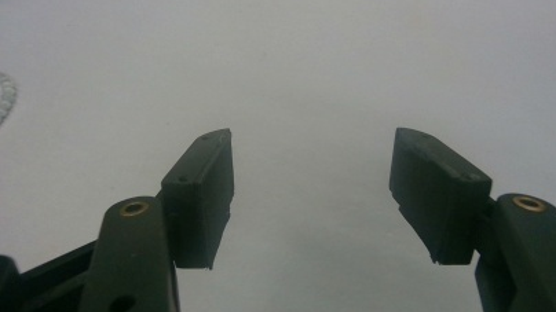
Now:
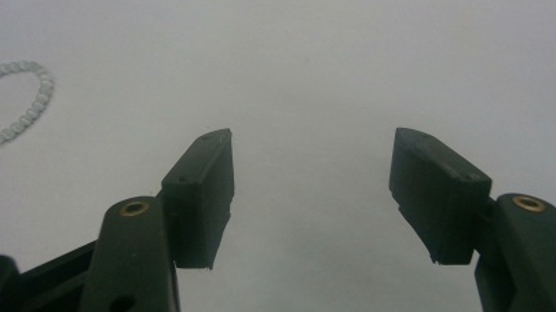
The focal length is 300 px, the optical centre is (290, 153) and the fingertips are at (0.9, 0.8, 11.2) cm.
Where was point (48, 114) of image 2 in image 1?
[11, 120]
